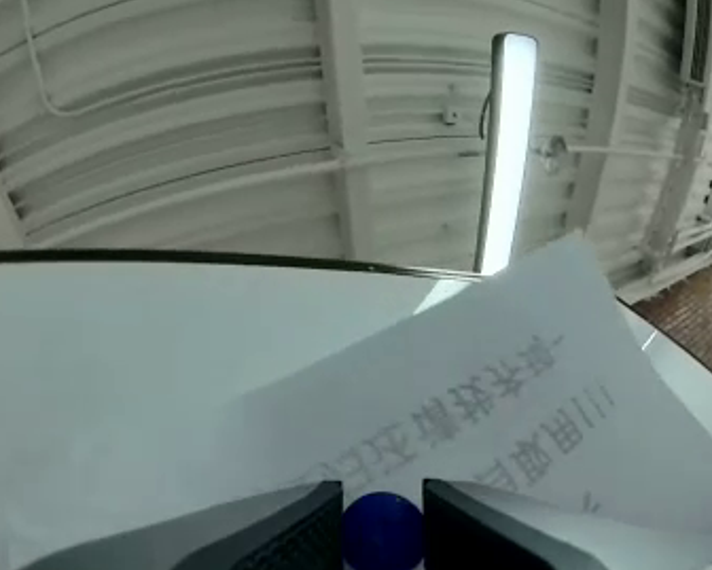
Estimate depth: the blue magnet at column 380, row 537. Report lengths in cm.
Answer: About 8.1 cm from the camera.
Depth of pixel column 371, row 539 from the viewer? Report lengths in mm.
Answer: Maybe 81 mm.
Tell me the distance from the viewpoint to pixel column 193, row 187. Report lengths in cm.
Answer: The camera is 123.7 cm from pixel column 193, row 187.
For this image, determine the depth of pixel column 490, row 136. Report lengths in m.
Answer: It's 1.167 m away.
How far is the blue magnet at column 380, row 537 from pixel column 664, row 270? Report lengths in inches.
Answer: I get 163.9 in.
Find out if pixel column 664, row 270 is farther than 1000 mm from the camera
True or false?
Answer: true
